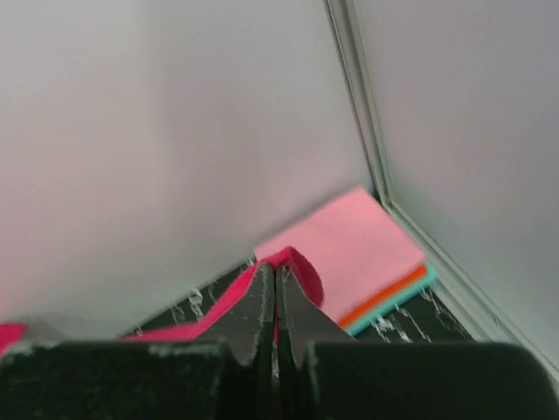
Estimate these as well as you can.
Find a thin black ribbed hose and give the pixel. I can't find the thin black ribbed hose in this picture.
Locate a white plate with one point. This photo doesn't show any white plate.
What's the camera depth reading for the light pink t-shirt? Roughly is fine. Somewhere near 67 centimetres.
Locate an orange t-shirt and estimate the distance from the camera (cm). column 396, row 288, 62 centimetres
